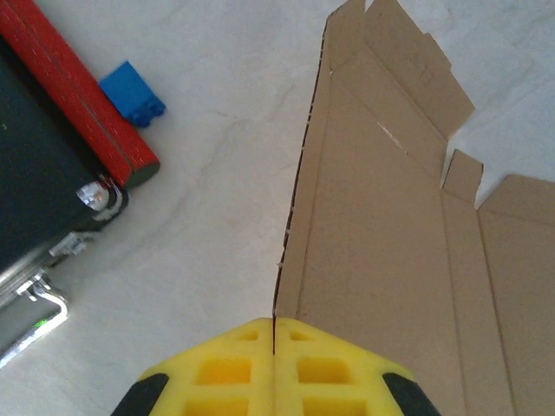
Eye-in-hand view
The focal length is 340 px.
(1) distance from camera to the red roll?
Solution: 10.8 inches
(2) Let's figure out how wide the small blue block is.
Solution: 1.3 inches
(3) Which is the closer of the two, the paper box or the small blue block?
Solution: The paper box
